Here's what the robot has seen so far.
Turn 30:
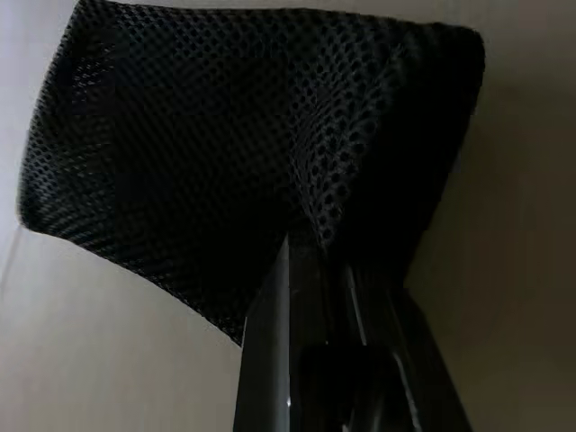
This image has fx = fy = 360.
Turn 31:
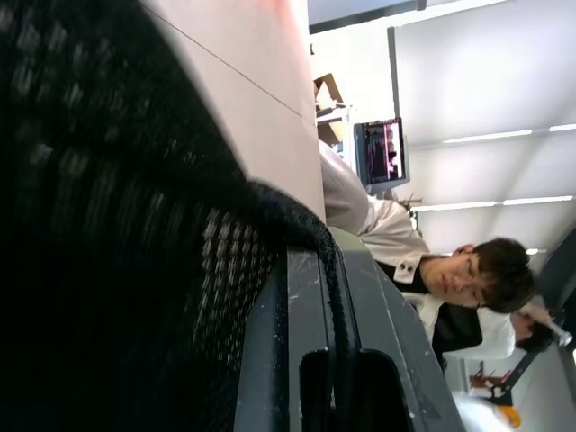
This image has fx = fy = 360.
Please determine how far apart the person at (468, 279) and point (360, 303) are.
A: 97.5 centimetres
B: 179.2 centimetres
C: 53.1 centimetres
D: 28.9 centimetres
A: 97.5 centimetres
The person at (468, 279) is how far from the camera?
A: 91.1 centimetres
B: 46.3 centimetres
A: 91.1 centimetres
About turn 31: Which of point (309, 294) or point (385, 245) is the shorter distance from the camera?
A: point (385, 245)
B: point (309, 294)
B: point (309, 294)
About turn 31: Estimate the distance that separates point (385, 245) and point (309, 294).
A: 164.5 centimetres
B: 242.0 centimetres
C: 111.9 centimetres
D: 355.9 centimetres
C: 111.9 centimetres
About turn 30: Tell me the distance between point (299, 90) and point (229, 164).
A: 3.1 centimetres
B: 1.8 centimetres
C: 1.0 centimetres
A: 3.1 centimetres
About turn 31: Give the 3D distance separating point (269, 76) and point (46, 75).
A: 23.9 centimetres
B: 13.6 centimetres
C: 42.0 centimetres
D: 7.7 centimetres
C: 42.0 centimetres
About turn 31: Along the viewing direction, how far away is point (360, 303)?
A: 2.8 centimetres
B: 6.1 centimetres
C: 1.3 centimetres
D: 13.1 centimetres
B: 6.1 centimetres
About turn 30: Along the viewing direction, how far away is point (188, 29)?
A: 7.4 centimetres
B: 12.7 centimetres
B: 12.7 centimetres
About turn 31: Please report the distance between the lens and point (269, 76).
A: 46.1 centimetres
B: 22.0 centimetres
A: 46.1 centimetres
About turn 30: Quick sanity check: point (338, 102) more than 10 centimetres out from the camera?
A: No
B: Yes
A: No
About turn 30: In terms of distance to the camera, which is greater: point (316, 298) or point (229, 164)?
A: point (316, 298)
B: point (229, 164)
B: point (229, 164)
